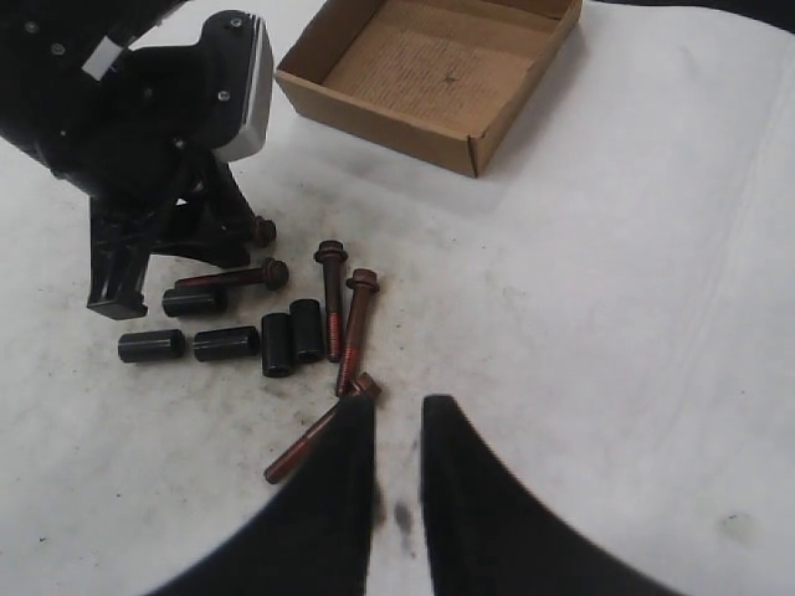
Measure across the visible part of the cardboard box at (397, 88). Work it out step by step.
Real size ≈ 16.9 cm
Edge pixels: (281, 88), (534, 88)
Size in pixels = 534 - 281 = 253 px
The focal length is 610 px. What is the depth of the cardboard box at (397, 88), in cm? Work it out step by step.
Distance from the camera = focal length × real size / size in pixels = 610 × 16.9 / 253 = 40.7 cm
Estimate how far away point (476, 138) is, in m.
0.35
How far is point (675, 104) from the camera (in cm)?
37.9
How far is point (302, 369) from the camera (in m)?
0.35
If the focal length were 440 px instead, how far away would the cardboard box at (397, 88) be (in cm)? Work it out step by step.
Distance from the camera = focal length × real size / size in pixels = 440 × 16.9 / 253 = 29.4 cm
